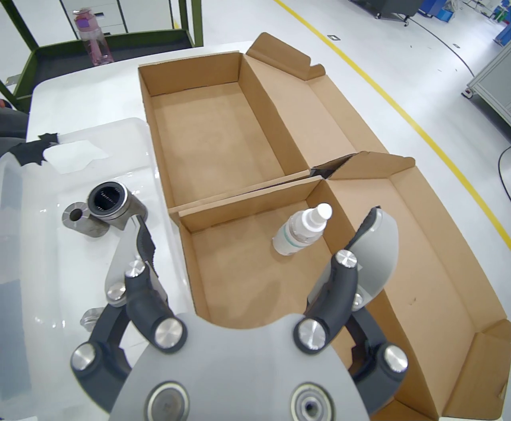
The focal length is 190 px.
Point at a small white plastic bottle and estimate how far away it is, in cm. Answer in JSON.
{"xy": [303, 233], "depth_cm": 20.3}
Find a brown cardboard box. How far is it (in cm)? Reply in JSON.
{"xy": [418, 238], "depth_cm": 32.4}
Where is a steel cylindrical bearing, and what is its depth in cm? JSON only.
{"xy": [107, 198], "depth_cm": 25.5}
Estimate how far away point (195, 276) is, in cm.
23.1
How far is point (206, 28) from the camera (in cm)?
171.9
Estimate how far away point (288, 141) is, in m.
0.318
